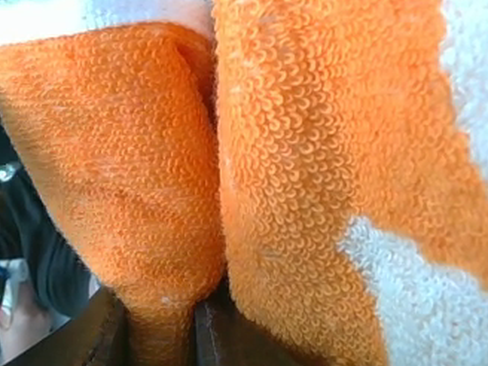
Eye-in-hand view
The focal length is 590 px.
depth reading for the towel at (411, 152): 8.0 centimeters
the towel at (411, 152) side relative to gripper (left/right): right
